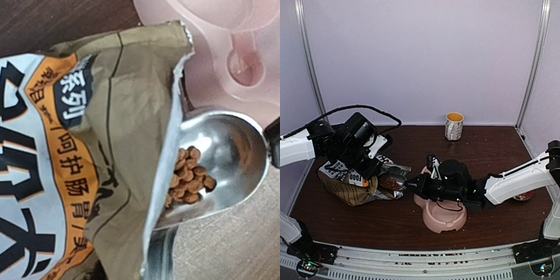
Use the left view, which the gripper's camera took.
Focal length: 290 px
1. depth from camera for the metal scoop at <221, 158>
Answer in m. Tell me briefly.
Depth: 0.150 meters.
2. Point <238, 189> — depth (m)? Tell me briefly.
Its depth is about 0.149 meters.
3. Which is farther away in this picture, the pet food at <190, 170> or the pink double bowl at <241, 31>? Tell me briefly.
That would be the pink double bowl.
4. Judging from the image, how far is the pet food at <190, 170> from point <203, 184> (m)? Tell me briefly.
It's about 0.012 meters.
